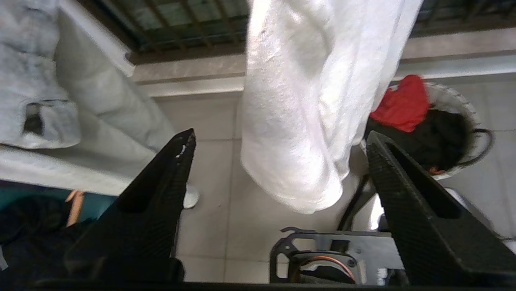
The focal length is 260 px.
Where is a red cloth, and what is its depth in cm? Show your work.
Pixel: (402, 105)
Endpoints: (391, 126), (423, 79)
Apparent size = √((423 - 391)² + (126 - 79)²) = 57 px
Real size ≈ 18.4 cm
Distance from the camera = focal length · real size / apparent size = 260 · 18.4 / 57 = 83.9 cm
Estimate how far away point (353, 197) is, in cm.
105.4
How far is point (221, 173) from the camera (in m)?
1.321
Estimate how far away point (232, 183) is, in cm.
129.4
